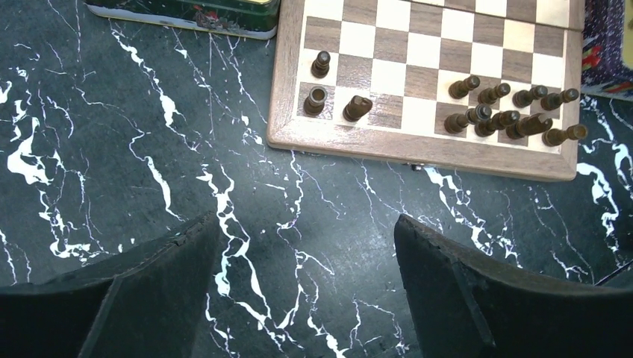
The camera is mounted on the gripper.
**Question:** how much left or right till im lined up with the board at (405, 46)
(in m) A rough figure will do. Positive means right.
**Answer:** +0.09

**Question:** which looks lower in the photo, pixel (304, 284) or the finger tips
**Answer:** pixel (304, 284)

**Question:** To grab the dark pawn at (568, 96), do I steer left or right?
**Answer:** right

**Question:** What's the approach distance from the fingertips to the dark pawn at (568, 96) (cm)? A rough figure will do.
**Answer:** 15

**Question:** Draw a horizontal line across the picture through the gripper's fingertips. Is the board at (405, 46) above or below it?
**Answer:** above

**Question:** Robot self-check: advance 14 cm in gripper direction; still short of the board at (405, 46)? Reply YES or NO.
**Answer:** YES

